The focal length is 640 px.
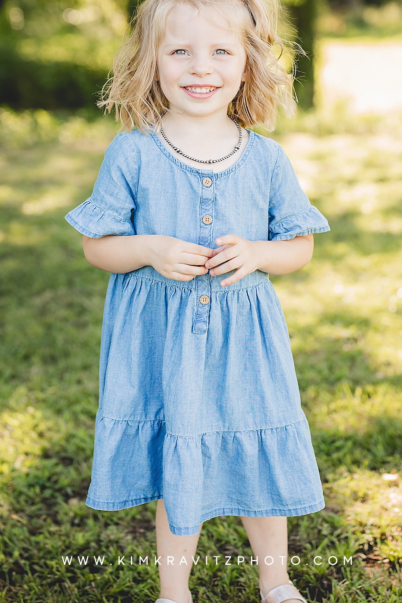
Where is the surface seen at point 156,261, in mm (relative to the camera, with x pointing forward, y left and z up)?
(1545, 108, 96)

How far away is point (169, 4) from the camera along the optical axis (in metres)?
1.53

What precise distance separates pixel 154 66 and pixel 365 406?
1.76 meters

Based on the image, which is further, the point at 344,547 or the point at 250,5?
the point at 344,547

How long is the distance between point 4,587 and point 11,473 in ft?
1.75

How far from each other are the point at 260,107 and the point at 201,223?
1.37 ft

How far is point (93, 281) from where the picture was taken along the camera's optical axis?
432 cm

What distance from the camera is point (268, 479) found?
5.60 feet

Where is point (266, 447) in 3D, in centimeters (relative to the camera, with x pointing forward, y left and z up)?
(168, -17, -38)

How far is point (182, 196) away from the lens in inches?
62.6

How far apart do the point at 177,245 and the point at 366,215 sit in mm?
4102

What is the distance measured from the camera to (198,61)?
1.52m

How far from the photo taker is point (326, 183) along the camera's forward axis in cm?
626

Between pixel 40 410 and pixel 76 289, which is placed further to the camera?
pixel 76 289

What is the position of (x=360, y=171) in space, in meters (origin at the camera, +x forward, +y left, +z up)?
(6.63, -1.66, 1.35)

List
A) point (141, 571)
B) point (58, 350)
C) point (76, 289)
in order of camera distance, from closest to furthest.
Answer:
point (141, 571), point (58, 350), point (76, 289)

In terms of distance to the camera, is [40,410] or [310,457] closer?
[310,457]

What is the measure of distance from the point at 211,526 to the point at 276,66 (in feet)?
4.93

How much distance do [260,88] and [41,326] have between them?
2.37m

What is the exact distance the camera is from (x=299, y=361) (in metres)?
3.17

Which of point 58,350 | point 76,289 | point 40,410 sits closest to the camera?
point 40,410

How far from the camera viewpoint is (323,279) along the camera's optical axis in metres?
4.13

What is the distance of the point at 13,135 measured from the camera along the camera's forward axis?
28.9 feet
